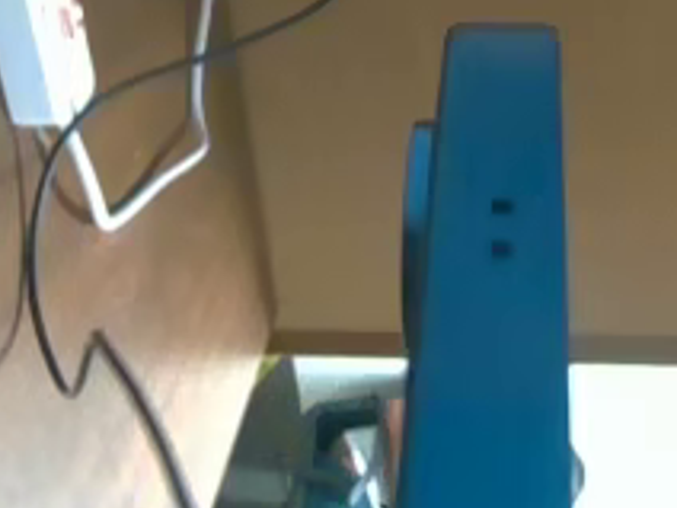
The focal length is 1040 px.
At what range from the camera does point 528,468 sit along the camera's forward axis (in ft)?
0.249

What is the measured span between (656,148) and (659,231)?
88 millimetres

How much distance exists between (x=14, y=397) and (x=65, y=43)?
0.597ft

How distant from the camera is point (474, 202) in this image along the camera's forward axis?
0.094 meters

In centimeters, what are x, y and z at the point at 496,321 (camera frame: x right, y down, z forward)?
(1.3, 0.5, 8.5)

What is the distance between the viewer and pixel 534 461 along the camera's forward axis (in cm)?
7.6

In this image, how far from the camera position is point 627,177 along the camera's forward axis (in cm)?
94.2

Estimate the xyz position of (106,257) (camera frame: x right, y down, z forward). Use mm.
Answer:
(-139, 1, 668)

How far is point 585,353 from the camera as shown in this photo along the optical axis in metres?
1.049

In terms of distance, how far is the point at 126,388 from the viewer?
69.3 cm

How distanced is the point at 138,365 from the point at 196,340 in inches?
4.55

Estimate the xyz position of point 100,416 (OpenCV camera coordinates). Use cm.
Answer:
(-13.9, 9.7, 65.4)

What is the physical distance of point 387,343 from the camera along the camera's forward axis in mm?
1083

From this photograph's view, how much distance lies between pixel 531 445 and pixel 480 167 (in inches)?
1.17

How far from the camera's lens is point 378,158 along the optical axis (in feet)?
3.226

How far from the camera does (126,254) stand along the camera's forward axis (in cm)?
69.7

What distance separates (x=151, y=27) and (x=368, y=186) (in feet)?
1.044
